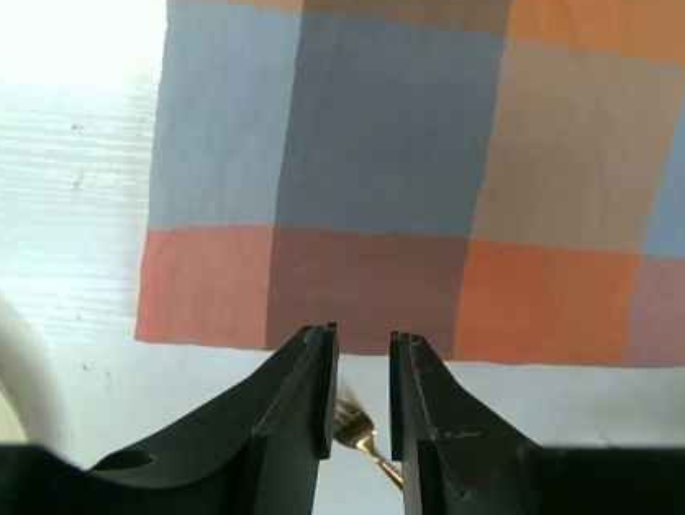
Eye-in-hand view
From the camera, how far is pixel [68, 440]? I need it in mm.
357 mm.
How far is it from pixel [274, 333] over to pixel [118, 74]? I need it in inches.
5.7 in.
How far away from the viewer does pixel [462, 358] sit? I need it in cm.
36.4 cm.
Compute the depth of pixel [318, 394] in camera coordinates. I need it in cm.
14.1 cm.
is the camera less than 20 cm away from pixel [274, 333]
No.
